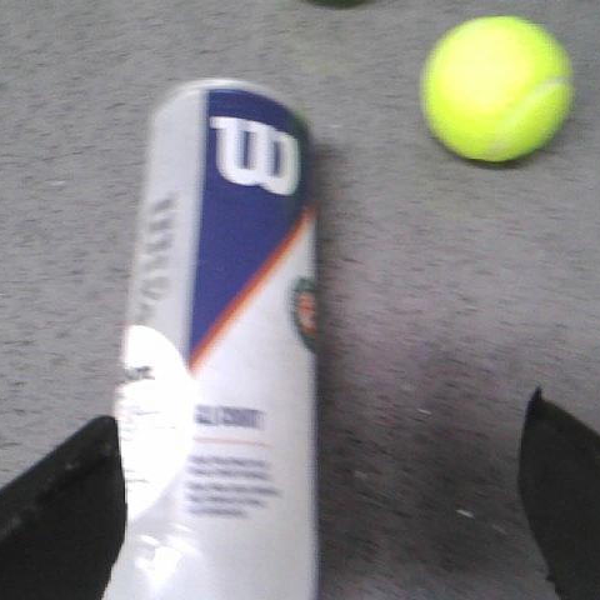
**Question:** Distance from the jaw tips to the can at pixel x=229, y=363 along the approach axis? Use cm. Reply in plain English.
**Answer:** Along the gripper's pointing direction, the can at pixel x=229, y=363 lies ahead of the fingertips by 9.4cm.

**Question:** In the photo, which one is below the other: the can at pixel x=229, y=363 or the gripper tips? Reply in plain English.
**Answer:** The gripper tips appear below the can at pixel x=229, y=363 in the photo.

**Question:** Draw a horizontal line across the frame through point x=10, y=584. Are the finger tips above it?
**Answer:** Yes.

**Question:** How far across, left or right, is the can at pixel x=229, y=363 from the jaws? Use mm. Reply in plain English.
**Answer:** Taken left-right from the claw, the can at pixel x=229, y=363 is located 32mm left.

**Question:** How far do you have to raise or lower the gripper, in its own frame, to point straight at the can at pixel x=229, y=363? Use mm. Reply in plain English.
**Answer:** The TCP, moving up or down in the end effector's frame to center on the can at pixel x=229, y=363, needs to go 30mm down.

